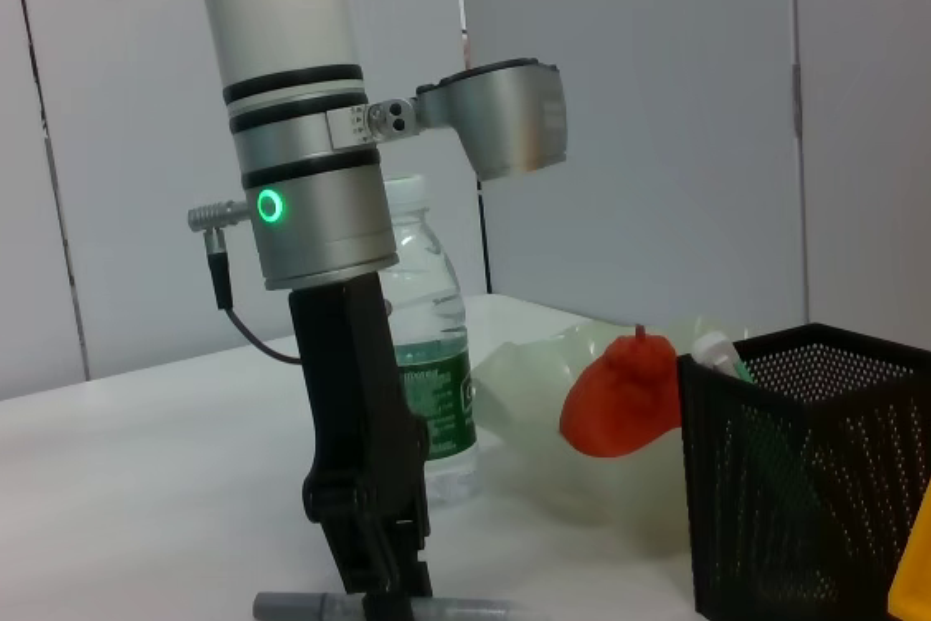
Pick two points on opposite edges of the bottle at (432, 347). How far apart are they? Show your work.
Actual size ≈ 17.9 cm
Opposite edges: (399, 179), (463, 500)
Size in pixels = √((463 - 399)² + (500 - 179)²) = 327 px
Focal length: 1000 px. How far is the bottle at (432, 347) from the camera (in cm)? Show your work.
Depth = focal length × actual size / size in pixels = 1000 × 17.9 / 327 = 54.7 cm
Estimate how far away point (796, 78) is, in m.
0.660
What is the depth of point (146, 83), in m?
0.893
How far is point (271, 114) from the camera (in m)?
0.368
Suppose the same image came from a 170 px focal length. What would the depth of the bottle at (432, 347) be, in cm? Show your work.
Depth = focal length × actual size / size in pixels = 170 × 17.9 / 327 = 9.3 cm
